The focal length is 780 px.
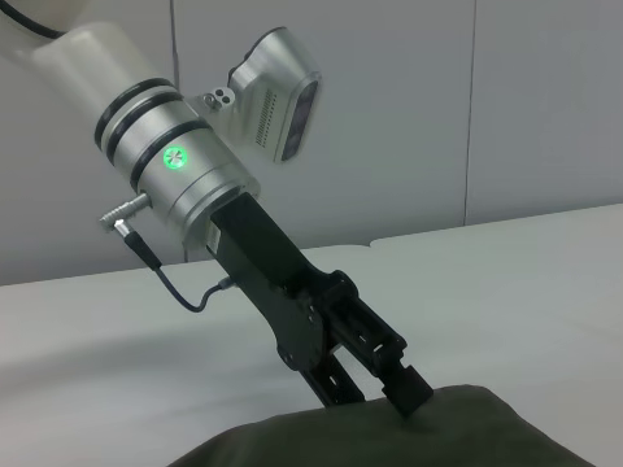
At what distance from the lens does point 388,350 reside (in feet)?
1.328

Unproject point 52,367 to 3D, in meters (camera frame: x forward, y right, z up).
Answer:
(0.580, -0.192, -0.100)

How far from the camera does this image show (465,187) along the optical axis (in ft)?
3.491

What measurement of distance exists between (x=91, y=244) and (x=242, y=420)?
448mm

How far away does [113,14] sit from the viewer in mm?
841

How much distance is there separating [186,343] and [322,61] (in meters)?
0.447

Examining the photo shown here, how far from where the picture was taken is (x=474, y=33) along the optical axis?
1016mm

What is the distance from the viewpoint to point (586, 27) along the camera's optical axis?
1.082m

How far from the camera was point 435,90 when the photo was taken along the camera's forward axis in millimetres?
1013

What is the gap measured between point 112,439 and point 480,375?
0.251m

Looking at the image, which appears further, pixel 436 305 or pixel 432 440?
pixel 436 305

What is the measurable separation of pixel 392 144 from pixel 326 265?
22.6cm

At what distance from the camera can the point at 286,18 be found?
916 millimetres

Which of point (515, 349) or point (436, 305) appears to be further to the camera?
point (436, 305)

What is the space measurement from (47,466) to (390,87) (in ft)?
2.218

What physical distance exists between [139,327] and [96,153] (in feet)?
0.890

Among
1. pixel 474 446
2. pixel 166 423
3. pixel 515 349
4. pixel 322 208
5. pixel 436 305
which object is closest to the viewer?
pixel 474 446

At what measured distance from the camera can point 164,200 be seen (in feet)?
1.546

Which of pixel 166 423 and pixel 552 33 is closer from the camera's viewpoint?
pixel 166 423

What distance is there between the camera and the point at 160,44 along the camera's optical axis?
0.866m

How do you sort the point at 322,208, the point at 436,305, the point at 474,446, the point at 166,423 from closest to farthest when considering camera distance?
1. the point at 474,446
2. the point at 166,423
3. the point at 436,305
4. the point at 322,208

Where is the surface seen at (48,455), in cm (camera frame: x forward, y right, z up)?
(45.2, -15.2, -12.9)

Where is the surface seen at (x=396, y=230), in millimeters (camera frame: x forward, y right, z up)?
(1031, 111, 4)
